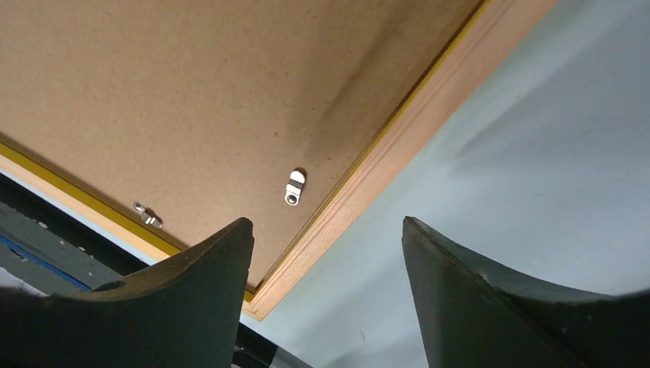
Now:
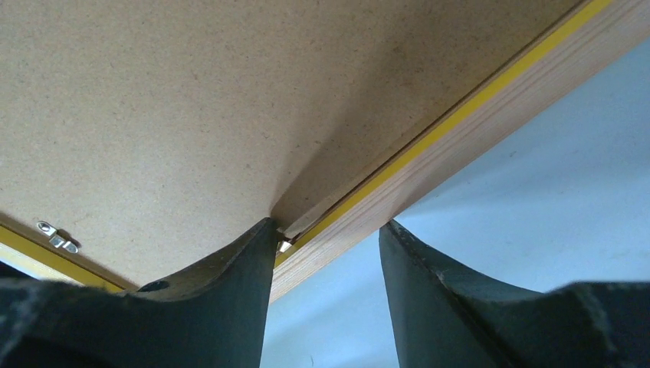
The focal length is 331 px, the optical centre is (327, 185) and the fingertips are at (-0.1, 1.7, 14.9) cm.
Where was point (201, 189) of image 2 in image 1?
[243, 160]
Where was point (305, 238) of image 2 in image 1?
[331, 196]
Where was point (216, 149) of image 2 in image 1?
[249, 122]
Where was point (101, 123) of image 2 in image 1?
[165, 111]
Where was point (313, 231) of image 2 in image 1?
[338, 189]
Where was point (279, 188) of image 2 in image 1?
[304, 151]
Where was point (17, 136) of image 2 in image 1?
[113, 131]
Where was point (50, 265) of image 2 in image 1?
[143, 238]
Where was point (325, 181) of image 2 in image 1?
[342, 139]
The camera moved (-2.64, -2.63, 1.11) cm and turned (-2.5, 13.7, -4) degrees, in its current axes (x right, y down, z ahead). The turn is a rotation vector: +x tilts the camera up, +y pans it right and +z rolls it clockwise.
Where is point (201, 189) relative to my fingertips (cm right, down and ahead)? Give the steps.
Match in image 1: (243, 160)
Lens distortion: small
Corrected for the turn = (243, 160) rotated by (2.5, -13.7, 4) degrees = (154, 133)
Parallax in y = 133 - 189 = -56 px
Pixels from centre = 133 - 185 = -52 px
Depth = (focal length * move down - pixels from centre * move ahead) / parallax = (331 * (-2.63) - (-52) * 1.11) / (-56) = (-870.53 - (-57.72)) / (-56) = -812.81 / (-56) = 14.5 cm
Right of the camera = (x - centre x) * depth / focal length = (201 - 327) * 14.5 / 331 = -5.5 cm
Down from the camera = (y - centre y) * depth / focal length = (189 - 185) * 14.5 / 331 = 0.2 cm
From the fingertips = (right, down, depth) - fingertips = (-5.5, 0.2, 14.5) - (-0.1, 1.7, 14.9) = (-5.4, -1.5, -0.4) cm
Would the fingertips close on that exact spot? no
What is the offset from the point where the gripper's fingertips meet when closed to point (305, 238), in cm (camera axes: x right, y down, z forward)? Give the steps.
Match in image 1: (331, 196)
Lens distortion: small
Corrected for the turn = (331, 196) rotated by (2.5, -13.7, 4) degrees = (250, 179)
Parallax in y = 179 - 238 = -59 px
Pixels from centre = 179 - 185 = -6 px
Depth = (focal length * move down - pixels from centre * move ahead) / parallax = (331 * (-2.63) - (-6) * 1.11) / (-59) = (-870.53 - (-6.66)) / (-59) = -863.87 / (-59) = 14.6 cm
Right of the camera = (x - centre x) * depth / focal length = (305 - 327) * 14.6 / 331 = -1.0 cm
Down from the camera = (y - centre y) * depth / focal length = (238 - 185) * 14.6 / 331 = 2.3 cm
From the fingertips = (right, down, depth) - fingertips = (-1.0, 2.3, 14.6) - (-0.1, 1.7, 14.9) = (-0.9, 0.6, -0.3) cm
Would the fingertips close on that exact spot? yes
